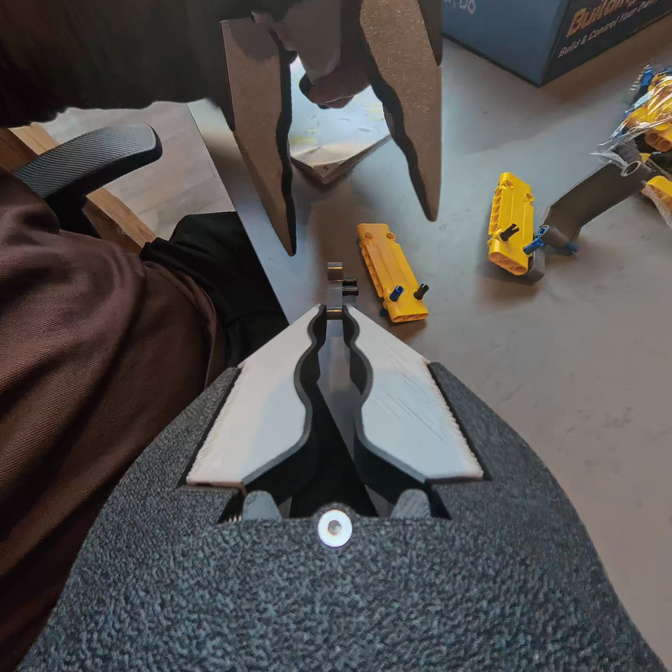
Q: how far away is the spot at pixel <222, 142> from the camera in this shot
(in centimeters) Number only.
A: 28.5
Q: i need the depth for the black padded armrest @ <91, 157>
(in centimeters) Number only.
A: 35.2
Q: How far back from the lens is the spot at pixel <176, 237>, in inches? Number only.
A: 15.6
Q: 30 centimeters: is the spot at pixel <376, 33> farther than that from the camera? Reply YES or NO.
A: NO
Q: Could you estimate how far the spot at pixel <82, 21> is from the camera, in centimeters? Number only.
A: 20.5
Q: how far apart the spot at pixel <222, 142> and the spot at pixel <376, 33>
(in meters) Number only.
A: 0.208
